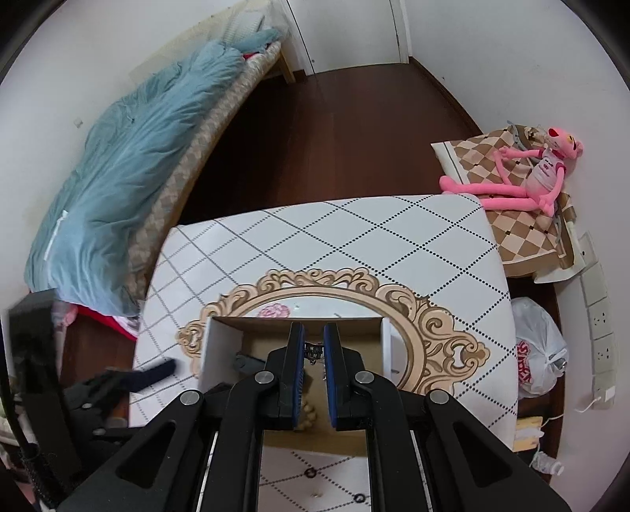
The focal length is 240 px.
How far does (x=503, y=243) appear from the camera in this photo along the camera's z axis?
459 millimetres

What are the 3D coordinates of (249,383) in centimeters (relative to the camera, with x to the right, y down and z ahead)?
(-2.1, 3.8, 7.2)

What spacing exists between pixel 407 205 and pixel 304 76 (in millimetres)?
2144

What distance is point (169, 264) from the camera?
394 mm

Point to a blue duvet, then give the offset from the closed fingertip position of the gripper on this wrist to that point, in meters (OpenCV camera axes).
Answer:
(130,166), offset (-0.460, -0.292, 0.310)

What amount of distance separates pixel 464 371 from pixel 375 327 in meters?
0.12

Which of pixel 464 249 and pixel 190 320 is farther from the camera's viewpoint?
pixel 190 320

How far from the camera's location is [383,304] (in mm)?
265

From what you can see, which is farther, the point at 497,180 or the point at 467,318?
the point at 497,180

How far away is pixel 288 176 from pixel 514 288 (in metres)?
1.01

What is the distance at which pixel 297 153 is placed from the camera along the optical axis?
1.13m

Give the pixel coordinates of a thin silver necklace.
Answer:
(324, 373)

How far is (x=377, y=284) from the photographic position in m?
0.28

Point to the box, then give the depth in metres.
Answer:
(221, 346), 0.243 metres

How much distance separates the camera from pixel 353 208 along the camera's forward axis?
0.33m

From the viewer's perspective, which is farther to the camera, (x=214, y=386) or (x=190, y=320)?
(x=190, y=320)

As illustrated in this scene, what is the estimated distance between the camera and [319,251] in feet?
1.04

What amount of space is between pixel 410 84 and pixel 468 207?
1.61 meters

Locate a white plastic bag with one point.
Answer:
(540,350)

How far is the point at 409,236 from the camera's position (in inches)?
11.43

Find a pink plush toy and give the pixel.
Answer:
[523,177]

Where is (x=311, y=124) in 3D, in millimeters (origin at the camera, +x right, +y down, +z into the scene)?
(-9, -825, 1228)
